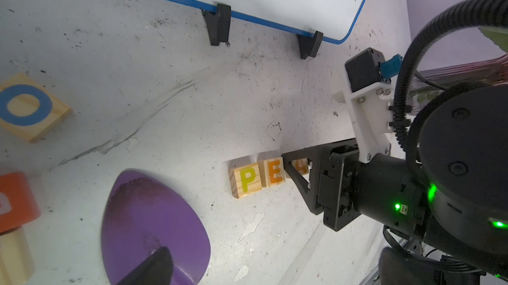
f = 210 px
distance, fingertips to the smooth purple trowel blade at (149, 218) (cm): 11.8
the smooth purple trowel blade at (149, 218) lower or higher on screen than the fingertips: higher
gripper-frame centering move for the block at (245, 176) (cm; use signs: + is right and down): [-3.5, 4.0]
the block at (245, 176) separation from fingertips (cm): 12.9
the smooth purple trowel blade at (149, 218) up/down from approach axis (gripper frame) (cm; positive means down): 3.3
